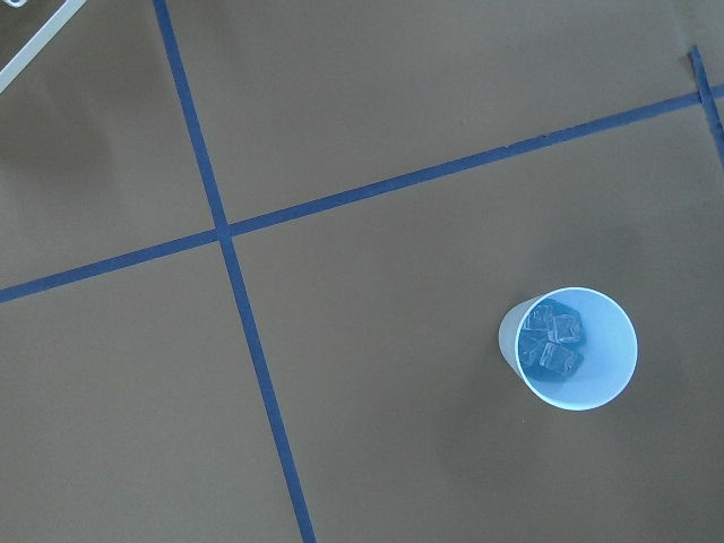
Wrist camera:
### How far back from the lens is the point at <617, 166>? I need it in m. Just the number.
0.416

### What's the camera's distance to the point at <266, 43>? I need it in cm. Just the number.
41.9

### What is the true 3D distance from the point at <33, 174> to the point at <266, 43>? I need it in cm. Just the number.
21.2

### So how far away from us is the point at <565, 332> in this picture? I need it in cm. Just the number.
38.6

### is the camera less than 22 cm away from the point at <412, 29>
no

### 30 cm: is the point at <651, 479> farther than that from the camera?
yes

